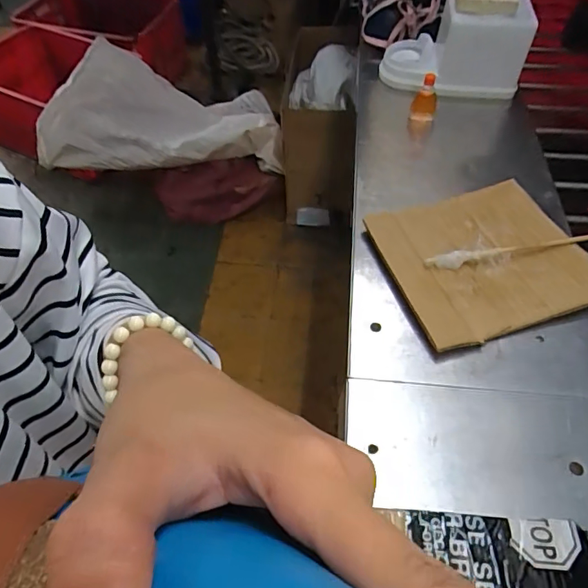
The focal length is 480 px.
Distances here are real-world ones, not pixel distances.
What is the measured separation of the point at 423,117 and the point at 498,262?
0.879 ft

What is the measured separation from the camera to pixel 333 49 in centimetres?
138.0

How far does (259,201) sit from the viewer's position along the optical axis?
5.627ft

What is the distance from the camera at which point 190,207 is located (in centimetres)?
169.0

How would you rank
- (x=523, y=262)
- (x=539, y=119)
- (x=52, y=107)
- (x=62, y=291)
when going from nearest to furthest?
(x=62, y=291) < (x=523, y=262) < (x=539, y=119) < (x=52, y=107)

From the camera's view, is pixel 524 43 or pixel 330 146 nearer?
pixel 524 43

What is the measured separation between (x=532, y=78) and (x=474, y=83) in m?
0.187

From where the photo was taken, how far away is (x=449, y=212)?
1.797ft

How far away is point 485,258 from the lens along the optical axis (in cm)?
50.1

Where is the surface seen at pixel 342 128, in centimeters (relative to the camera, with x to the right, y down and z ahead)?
(13.0, -44.3, 129.0)

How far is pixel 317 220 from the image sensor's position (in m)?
1.587

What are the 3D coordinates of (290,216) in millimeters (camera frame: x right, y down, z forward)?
(-13, -265, 1637)

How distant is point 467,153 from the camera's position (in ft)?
2.202

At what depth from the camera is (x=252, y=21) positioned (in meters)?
2.331

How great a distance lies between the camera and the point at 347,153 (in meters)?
1.352

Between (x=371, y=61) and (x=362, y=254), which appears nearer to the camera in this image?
(x=362, y=254)

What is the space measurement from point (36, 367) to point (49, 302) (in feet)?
0.115

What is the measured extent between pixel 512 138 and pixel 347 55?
30.47 inches

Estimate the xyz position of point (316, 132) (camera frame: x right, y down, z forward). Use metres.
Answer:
(0.064, -0.459, 1.368)

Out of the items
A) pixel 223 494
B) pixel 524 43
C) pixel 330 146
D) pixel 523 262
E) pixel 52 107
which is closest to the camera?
pixel 223 494

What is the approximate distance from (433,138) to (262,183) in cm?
110.4

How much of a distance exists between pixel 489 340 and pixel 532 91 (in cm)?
53.4

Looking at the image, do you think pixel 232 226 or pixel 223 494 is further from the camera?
pixel 232 226
